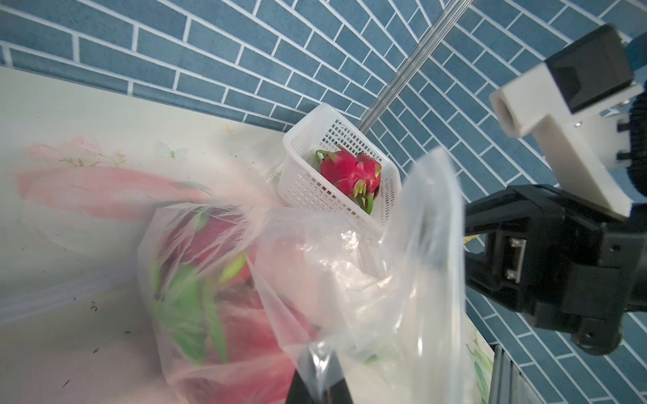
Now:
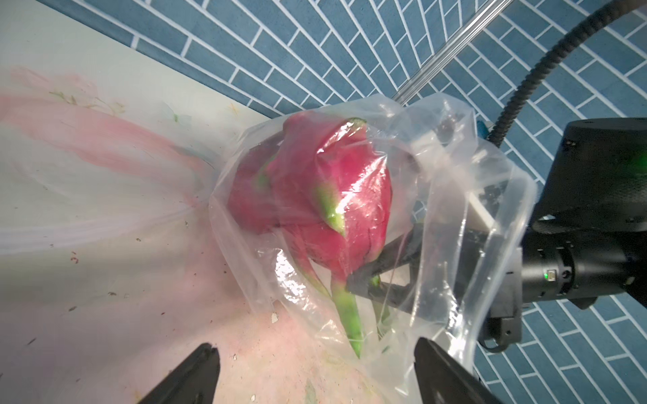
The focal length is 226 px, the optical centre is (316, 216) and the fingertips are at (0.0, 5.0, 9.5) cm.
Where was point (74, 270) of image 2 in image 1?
[95, 316]
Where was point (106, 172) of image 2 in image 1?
[113, 222]
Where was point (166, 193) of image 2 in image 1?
[168, 230]
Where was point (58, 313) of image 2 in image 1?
[85, 356]
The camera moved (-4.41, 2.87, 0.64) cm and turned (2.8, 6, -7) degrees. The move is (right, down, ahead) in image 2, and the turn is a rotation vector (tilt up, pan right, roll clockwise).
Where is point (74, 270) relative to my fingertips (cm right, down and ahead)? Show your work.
Same point in image 1: (95, 316)
Lens distortion: small
Without the rotation = (95, 316) rotated by (-2.8, -6, 7) degrees = (24, 309)
Parallax in x = 24 - 74 = -50 px
Pixels from centre = 24 - 316 = -292 px
Depth = (focal length * move right - pixels from centre * move ahead) / parallax = (226 * (-4.41) - (-292) * 0.64) / (-50) = (-996.66 - (-186.88)) / (-50) = -809.78 / (-50) = 16.2 cm
Right of the camera: about -17.4 cm
Down from the camera: about 3.6 cm
From the fingertips = (right, down, depth) - fingertips = (-17.4, 3.6, 16.2) - (0.0, 5.0, 9.5) = (-17.4, -1.4, 6.7) cm
Would the fingertips close on that exact spot? no
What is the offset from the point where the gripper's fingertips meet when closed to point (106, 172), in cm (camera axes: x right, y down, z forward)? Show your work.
Same point in image 1: (113, 222)
Lens distortion: small
Without the rotation = (113, 222) rotated by (-2.8, -6, 7) degrees = (66, 205)
Parallax in x = 66 - 106 = -40 px
Pixels from centre = 66 - 316 = -250 px
Depth = (focal length * move right - pixels from centre * move ahead) / parallax = (226 * (-4.41) - (-250) * 0.64) / (-40) = (-996.66 - (-160)) / (-40) = -836.66 / (-40) = 20.9 cm
Right of the camera: about -19.4 cm
Down from the camera: about -3.9 cm
From the fingertips = (right, down, depth) - fingertips = (-19.4, -3.9, 20.9) - (0.0, 5.0, 9.5) = (-19.4, -8.9, 11.4) cm
Would the fingertips close on that exact spot? no
